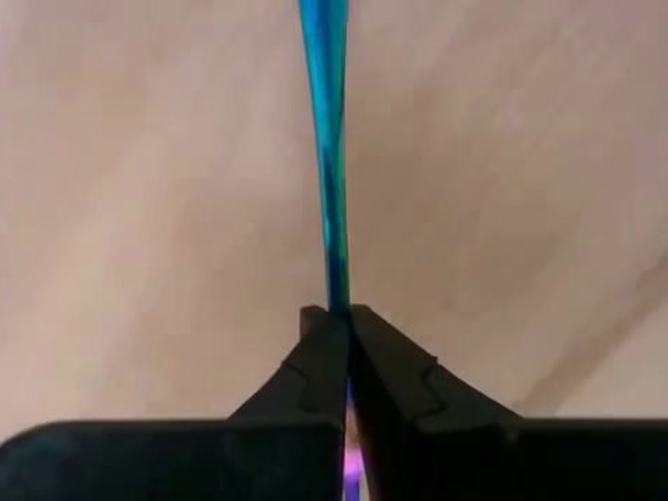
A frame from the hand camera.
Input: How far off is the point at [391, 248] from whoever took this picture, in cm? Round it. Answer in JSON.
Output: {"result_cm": 13}
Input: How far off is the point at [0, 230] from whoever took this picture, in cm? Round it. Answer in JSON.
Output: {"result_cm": 13}
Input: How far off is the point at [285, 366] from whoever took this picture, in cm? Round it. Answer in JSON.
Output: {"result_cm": 7}
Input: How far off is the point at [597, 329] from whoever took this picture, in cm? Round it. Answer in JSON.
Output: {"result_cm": 13}
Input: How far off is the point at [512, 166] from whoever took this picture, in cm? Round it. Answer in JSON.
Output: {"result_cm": 13}
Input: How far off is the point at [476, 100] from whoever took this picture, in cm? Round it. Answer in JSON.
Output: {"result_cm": 12}
